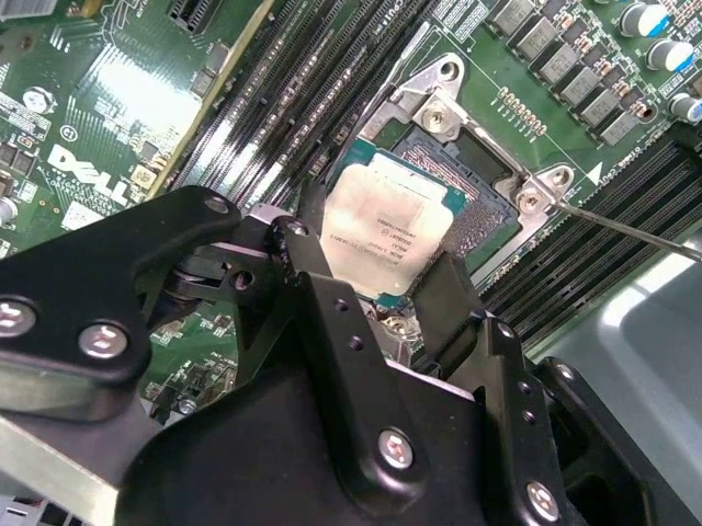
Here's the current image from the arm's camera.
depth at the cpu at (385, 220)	14.7 centimeters
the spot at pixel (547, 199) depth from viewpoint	15.3 centimeters
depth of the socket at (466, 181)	14.9 centimeters
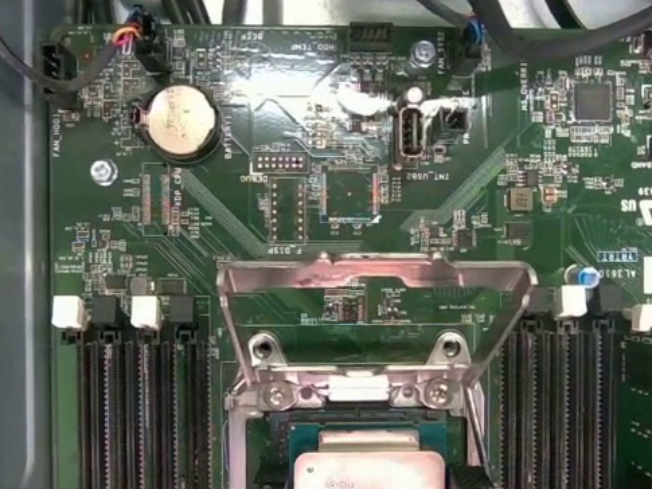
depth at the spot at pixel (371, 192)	16.2 centimeters
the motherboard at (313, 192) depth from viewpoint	16.2 centimeters
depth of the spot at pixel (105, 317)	14.2 centimeters
